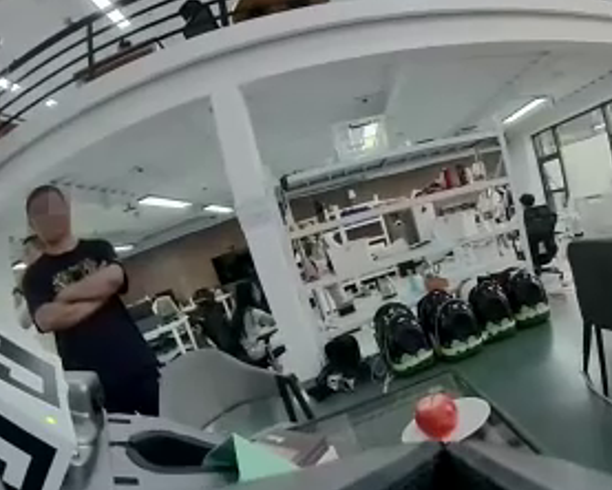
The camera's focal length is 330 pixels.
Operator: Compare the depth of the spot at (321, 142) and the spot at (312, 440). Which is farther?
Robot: As for the spot at (321, 142) and the spot at (312, 440), the farther away is the spot at (321, 142).
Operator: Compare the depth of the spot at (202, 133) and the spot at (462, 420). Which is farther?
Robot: As for the spot at (202, 133) and the spot at (462, 420), the farther away is the spot at (202, 133).
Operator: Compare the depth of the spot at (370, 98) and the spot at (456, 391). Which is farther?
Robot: As for the spot at (370, 98) and the spot at (456, 391), the farther away is the spot at (370, 98).
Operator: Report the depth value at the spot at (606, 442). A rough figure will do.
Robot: In this image, the depth of the spot at (606, 442) is roughly 31 inches.
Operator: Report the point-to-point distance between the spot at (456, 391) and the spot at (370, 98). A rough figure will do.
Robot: The spot at (370, 98) lies at a distance from the spot at (456, 391) of about 154 inches.
